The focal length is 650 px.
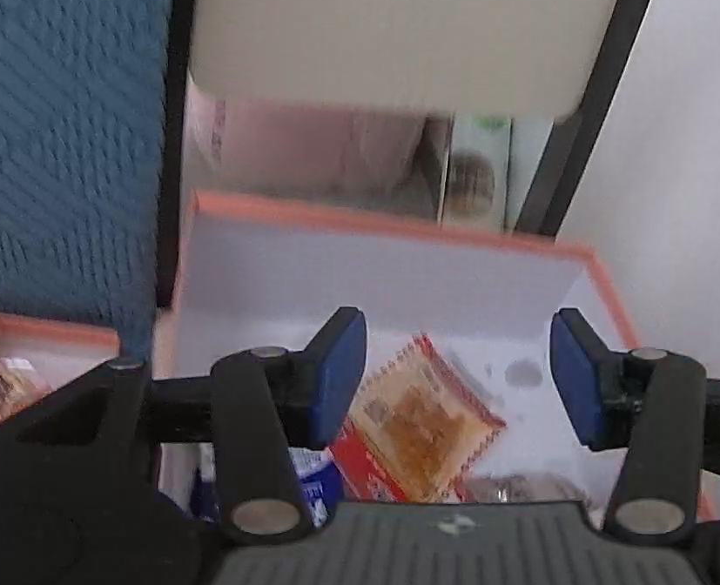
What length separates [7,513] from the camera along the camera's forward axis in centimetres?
6.3

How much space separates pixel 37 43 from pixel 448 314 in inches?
14.03

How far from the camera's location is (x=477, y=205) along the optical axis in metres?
0.941

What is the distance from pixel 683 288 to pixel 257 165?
0.713 meters

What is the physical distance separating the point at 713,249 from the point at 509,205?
409mm

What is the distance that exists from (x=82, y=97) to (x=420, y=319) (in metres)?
0.301

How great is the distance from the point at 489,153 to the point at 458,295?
0.511 metres

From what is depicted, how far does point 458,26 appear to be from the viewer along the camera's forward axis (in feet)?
1.338

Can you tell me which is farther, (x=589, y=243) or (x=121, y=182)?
(x=589, y=243)

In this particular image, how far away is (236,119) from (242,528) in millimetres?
1033

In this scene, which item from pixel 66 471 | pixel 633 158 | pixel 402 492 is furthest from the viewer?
pixel 633 158

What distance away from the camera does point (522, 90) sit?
45.2 centimetres

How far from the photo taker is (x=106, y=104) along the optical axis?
1.160 feet

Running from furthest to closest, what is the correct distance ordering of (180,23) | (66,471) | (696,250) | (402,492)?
(696,250) → (402,492) → (180,23) → (66,471)

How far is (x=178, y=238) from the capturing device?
17.80 inches

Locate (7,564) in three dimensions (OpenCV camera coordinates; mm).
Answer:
(-37, 29, 56)

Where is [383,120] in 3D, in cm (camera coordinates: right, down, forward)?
(3.7, -28.7, 107.8)

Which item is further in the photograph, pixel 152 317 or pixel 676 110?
pixel 676 110

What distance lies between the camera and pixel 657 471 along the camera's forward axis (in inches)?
2.72

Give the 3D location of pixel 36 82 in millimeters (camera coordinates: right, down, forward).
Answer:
(-193, -111, 336)

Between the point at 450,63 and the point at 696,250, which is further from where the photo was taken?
the point at 696,250

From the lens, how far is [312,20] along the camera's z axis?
1.263ft

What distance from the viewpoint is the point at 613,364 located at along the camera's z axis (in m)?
0.106
